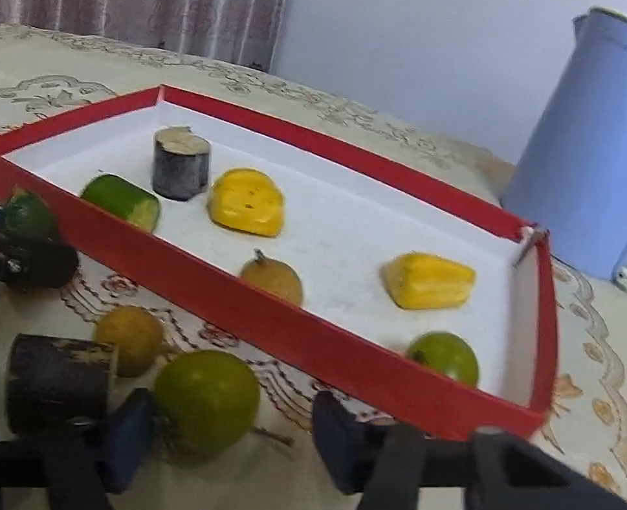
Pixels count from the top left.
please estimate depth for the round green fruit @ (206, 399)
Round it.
About 0.13 m.
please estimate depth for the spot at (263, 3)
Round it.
About 1.26 m.
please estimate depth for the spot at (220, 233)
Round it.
About 0.26 m.
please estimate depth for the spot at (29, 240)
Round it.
About 0.15 m.
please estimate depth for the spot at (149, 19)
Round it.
About 1.01 m.
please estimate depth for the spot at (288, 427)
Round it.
About 0.17 m.
